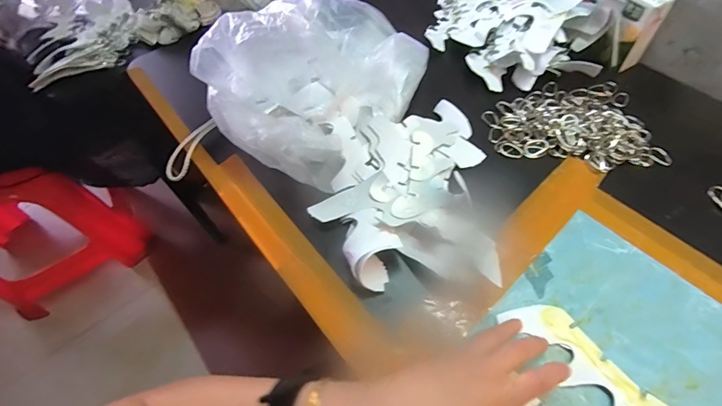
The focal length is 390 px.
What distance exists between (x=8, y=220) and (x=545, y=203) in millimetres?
1769

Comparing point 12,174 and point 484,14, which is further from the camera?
point 12,174

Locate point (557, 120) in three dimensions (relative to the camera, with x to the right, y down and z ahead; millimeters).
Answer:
(260, -109, 491)

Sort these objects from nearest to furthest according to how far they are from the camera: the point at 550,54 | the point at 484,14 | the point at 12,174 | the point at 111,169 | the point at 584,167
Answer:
the point at 584,167 → the point at 550,54 → the point at 484,14 → the point at 12,174 → the point at 111,169

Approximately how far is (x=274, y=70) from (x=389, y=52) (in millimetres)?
150

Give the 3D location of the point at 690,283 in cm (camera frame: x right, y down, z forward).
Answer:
(33.6, 8.2, 38.0)

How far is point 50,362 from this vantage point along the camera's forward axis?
1.230m

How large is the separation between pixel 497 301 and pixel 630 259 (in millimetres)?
156

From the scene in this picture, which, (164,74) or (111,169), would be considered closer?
(164,74)

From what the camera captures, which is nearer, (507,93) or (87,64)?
(507,93)

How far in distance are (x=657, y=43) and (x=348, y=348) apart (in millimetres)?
603

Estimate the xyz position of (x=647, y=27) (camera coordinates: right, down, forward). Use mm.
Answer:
(392, -240, 495)

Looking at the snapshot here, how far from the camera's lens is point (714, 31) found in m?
0.478

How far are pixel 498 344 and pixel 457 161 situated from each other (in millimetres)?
230

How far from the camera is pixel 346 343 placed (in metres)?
0.373

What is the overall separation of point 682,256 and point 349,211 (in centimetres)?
36.2

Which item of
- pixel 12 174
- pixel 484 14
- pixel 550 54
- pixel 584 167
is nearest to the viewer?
pixel 584 167

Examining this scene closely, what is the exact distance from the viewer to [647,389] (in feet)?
1.092

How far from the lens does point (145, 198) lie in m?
1.283

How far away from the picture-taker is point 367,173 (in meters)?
0.480

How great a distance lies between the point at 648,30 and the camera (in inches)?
19.75

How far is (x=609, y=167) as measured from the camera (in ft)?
1.511

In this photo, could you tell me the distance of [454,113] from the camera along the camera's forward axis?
0.529m
